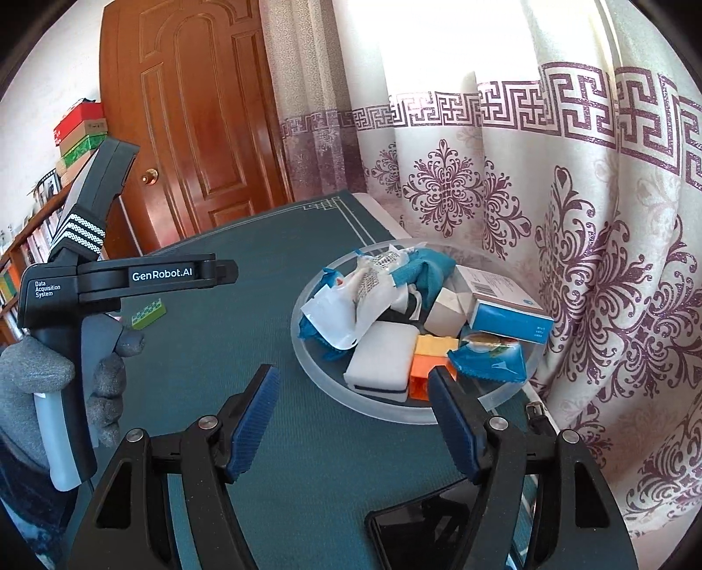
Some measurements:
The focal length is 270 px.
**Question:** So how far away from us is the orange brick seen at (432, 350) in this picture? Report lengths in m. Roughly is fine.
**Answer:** Roughly 0.18 m.

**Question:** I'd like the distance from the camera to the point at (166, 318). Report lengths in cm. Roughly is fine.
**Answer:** The point at (166, 318) sits about 32 cm away.

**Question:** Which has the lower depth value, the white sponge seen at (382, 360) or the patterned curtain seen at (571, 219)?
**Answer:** The patterned curtain, it seems.

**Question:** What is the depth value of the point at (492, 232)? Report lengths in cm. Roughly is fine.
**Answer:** Close to 26 cm.

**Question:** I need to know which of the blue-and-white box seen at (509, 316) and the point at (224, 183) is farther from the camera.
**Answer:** My answer is the point at (224, 183).

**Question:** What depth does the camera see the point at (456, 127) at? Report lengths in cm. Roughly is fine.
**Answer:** 30 cm from the camera.

